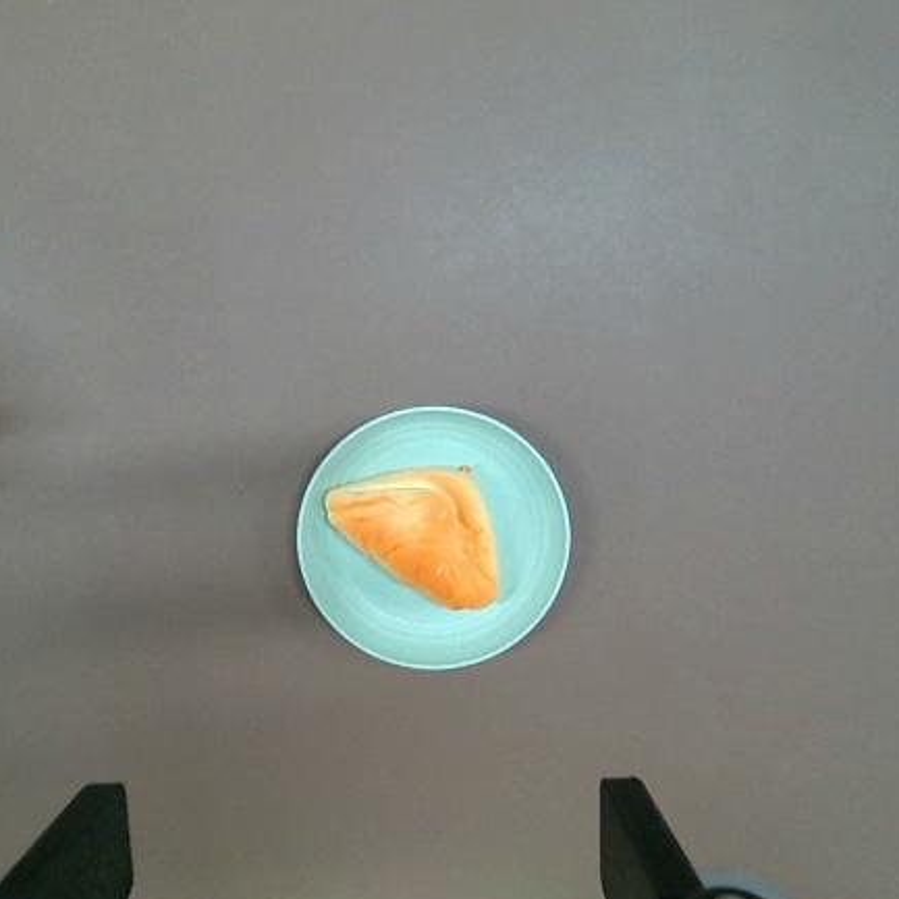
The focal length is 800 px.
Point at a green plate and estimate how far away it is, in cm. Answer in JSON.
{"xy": [378, 613], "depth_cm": 60.8}
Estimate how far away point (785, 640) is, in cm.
62.4
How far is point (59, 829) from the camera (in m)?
0.119
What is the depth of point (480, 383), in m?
0.583
